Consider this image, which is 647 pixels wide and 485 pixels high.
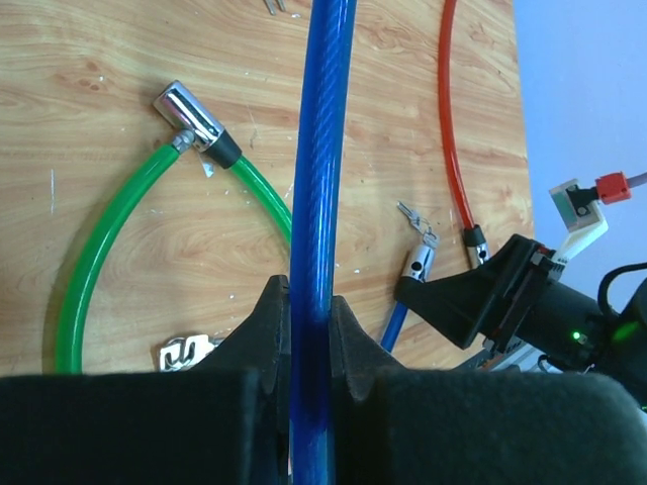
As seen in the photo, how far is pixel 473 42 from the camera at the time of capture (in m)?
0.60

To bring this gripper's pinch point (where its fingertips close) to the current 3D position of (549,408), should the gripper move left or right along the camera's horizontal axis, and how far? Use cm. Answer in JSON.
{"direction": "right", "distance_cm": 2.0}

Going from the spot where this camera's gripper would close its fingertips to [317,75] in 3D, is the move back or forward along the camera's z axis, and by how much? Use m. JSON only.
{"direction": "back", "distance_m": 0.042}

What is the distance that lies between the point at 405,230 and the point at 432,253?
4.3 cm

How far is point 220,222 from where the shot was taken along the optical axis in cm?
29.0

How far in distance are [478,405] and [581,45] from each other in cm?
88.3

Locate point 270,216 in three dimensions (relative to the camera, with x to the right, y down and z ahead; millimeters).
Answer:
(-39, -19, 320)

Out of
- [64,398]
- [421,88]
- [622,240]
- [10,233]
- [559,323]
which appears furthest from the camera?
[622,240]

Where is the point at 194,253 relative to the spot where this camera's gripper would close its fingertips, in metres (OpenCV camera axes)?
(-0.079, -0.013, 0.125)

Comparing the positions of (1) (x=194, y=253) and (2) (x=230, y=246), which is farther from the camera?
(2) (x=230, y=246)

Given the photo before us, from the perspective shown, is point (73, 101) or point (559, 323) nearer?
point (73, 101)

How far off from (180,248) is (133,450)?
248 mm

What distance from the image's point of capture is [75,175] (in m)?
0.23

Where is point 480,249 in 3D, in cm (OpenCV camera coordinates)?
(19.4, 0.8, 54.3)

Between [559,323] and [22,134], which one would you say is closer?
[22,134]

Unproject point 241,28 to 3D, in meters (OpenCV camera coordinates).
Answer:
(-0.059, -0.153, 0.311)

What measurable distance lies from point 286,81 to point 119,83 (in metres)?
0.13

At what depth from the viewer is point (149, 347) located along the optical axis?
0.25 meters

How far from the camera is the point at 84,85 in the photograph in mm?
232

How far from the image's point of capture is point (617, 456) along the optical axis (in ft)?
0.10

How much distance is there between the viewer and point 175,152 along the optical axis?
252mm

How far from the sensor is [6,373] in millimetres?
199

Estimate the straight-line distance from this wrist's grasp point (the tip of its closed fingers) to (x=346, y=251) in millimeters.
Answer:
232

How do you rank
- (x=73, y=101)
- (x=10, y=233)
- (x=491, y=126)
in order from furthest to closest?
(x=491, y=126) > (x=73, y=101) > (x=10, y=233)

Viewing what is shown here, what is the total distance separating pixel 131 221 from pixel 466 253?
1.373ft

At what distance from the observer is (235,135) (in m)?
0.30

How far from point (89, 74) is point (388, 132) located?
281 mm
